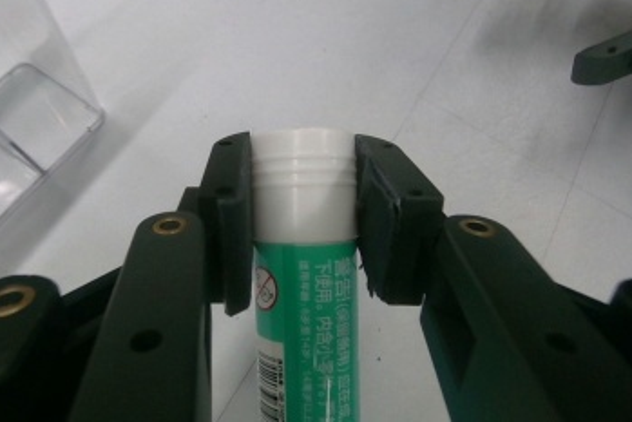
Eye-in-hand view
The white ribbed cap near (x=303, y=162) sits 86 mm from the camera.
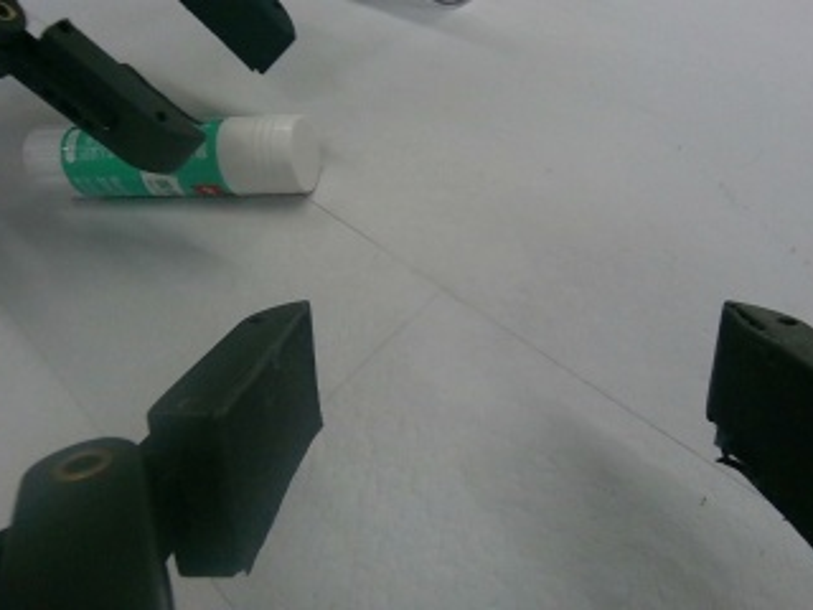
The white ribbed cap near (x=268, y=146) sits 178 mm from the camera.
